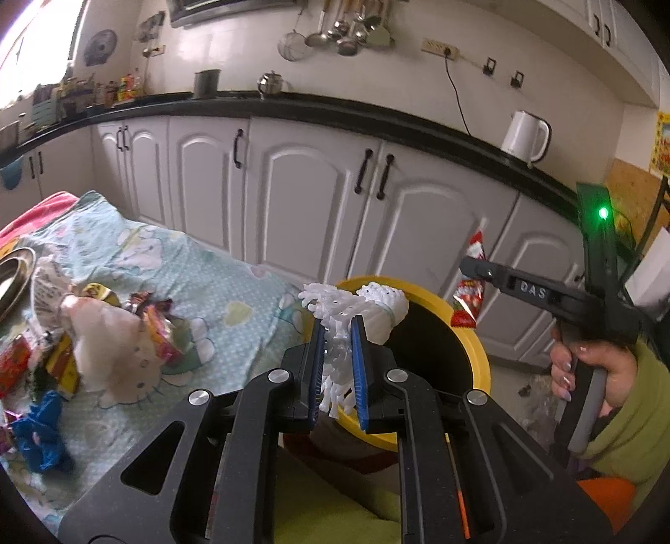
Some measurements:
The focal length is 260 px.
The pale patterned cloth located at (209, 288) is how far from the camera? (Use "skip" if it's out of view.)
roughly 27.2 cm
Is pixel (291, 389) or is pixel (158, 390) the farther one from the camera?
pixel (158, 390)
